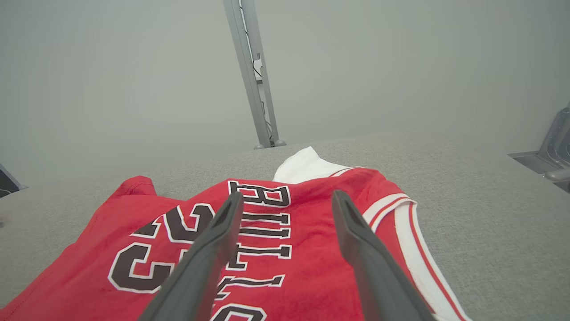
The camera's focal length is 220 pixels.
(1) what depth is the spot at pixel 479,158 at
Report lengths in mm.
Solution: 302 mm
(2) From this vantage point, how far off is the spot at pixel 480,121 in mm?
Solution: 677 mm
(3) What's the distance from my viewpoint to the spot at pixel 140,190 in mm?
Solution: 278 mm
